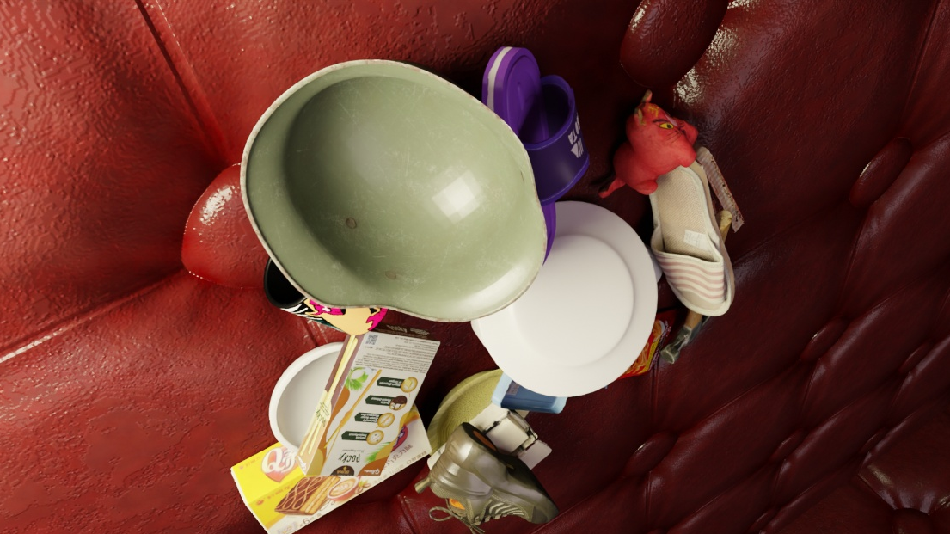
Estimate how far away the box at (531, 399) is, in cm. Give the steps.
Edge pixels: (495, 387), (561, 412)
Physical size parallel to the image plane ≈ 9.8 cm
Apparent size = √((561 - 495)² + (412 - 387)²) = 71 px
Focal length ≈ 790 px
Distance from the camera = focal length × physical size / apparent size = 790 × 9.8 / 71 = 109.0 cm
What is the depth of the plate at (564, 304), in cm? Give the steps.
Edge pixels: (633, 229), (520, 385)
Physical size parallel to the image plane ≈ 23.6 cm
Apparent size = √((633 - 520)² + (385 - 229)²) = 193 px
Distance from the camera = focal length × physical size / apparent size = 790 × 23.6 / 193 = 96.6 cm
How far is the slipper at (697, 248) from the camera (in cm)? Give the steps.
Edge pixels: (673, 170), (715, 317)
Physical size parallel to the image plane ≈ 20.3 cm
Apparent size = √((715 - 673)² + (317 - 170)²) = 153 px
Distance from the camera = focal length × physical size / apparent size = 790 × 20.3 / 153 = 104.8 cm
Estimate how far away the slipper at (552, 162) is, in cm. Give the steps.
Edge pixels: (502, 47), (547, 255)
Physical size parallel to the image plane ≈ 21.9 cm
Apparent size = √((547 - 502)² + (255 - 47)²) = 213 px
Distance from the camera = focal length × physical size / apparent size = 790 × 21.9 / 213 = 81.2 cm
